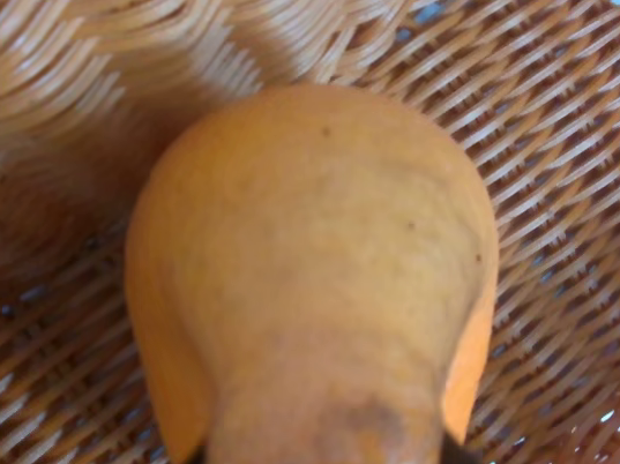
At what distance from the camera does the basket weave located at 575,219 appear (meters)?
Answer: 0.189
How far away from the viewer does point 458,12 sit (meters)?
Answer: 0.181
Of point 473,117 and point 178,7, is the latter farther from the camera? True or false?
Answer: False
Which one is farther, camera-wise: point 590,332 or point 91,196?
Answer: point 590,332
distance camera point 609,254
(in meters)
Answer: 0.192
